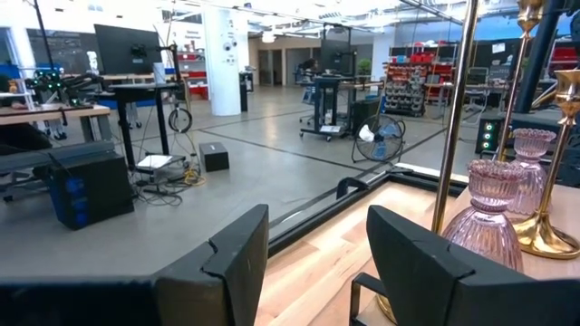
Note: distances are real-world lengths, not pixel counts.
The spot at pixel <159, 172> and the spot at pixel <91, 248> sit about 4.2ft from each other.
Seen from the camera, the spot at pixel <159, 172> lies further off than the spot at pixel <112, 184> by about 2.8ft.
From the spot at pixel <112, 184> to the spot at pixel <396, 87> it is 14.9ft.
Along the camera's viewing axis, the spot at pixel <393, 17> is 16.5ft out.
Looking at the spot at pixel <396, 87> and the spot at pixel <91, 248>, the camera sits closer to the spot at pixel <91, 248>.
In camera coordinates, the spot at pixel <208, 38> has a depth of 16.1ft.
The vector from the spot at pixel <393, 17> to the spot at pixel <208, 38> has a length of 10.4ft.
Along the camera's viewing axis, the spot at pixel <372, 18> is 16.7ft out.
